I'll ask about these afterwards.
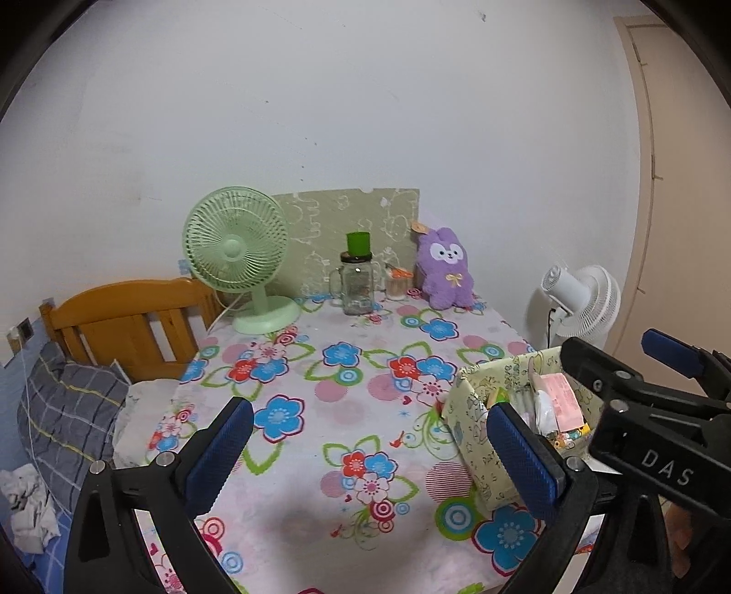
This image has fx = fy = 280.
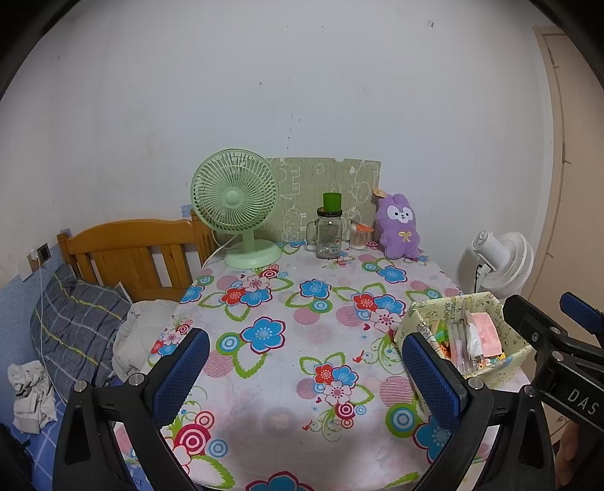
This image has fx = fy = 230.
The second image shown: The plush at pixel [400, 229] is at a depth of 25.8 inches.
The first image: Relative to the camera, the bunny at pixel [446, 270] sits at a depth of 25.9 inches.
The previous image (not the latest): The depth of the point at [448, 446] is 13.0 inches.
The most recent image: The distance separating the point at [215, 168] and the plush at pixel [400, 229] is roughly 21.1 inches.
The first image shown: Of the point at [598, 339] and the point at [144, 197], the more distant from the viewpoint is the point at [598, 339].
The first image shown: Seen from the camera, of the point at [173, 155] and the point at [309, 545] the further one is the point at [173, 155].
